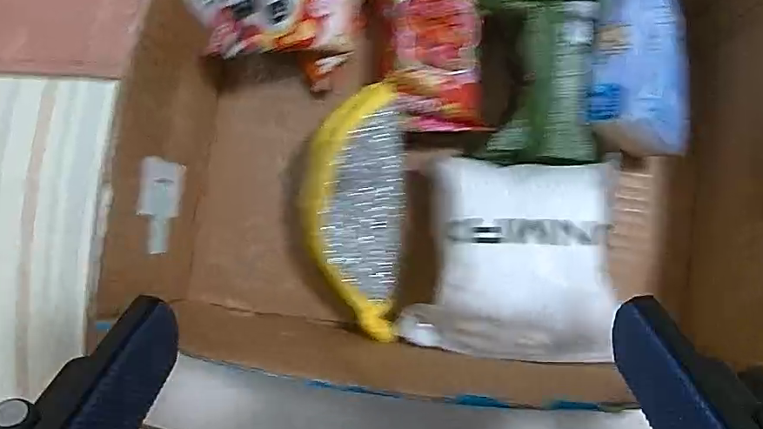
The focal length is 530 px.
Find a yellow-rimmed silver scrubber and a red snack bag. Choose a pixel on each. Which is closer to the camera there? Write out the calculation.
Yellow-rimmed silver scrubber: at (358, 206), depth: about 26.8 cm
Red snack bag: at (438, 32), depth: about 30.0 cm
Compare the depths: 26.8 < 30.0
Answer: yellow-rimmed silver scrubber
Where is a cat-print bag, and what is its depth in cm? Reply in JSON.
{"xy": [276, 6], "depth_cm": 27.7}
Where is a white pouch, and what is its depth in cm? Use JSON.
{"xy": [520, 258], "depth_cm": 25.5}
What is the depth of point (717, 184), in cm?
29.7
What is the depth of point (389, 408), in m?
0.299
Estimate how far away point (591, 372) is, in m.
0.240
